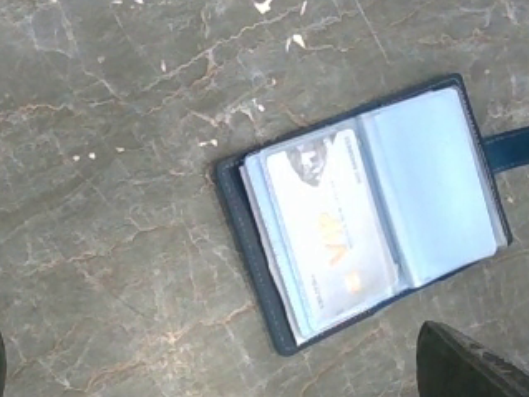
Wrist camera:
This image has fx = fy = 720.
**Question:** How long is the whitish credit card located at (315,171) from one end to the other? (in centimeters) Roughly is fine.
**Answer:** 9 centimetres

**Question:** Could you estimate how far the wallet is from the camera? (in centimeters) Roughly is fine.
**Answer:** 37 centimetres

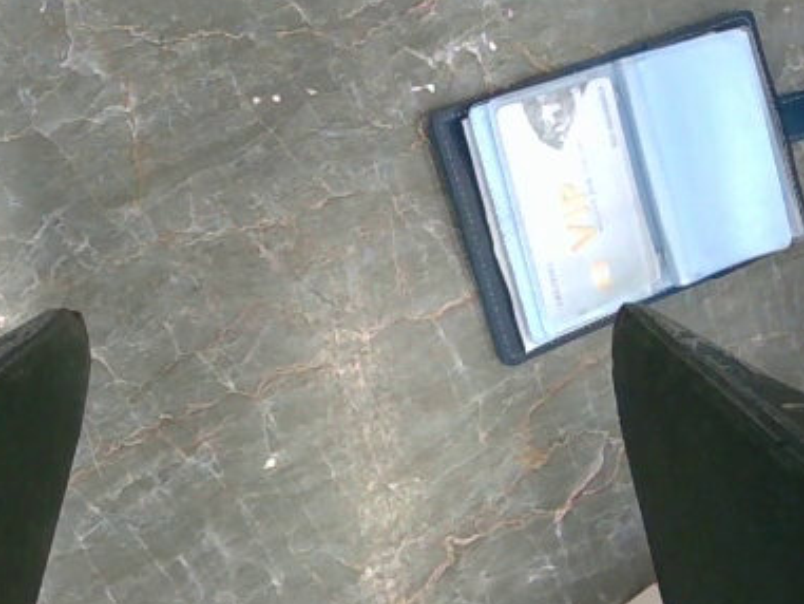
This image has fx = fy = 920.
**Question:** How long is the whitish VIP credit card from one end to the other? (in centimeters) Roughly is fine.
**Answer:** 9 centimetres

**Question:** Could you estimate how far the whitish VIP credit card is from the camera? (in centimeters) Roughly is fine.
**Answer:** 36 centimetres

